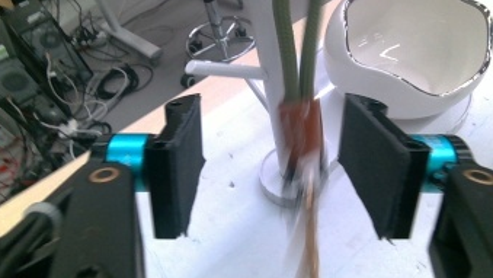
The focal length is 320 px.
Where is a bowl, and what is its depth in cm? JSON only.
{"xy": [407, 45], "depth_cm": 30.8}
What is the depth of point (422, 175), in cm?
7.6
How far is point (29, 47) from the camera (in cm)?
132.1
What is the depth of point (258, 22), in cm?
16.3
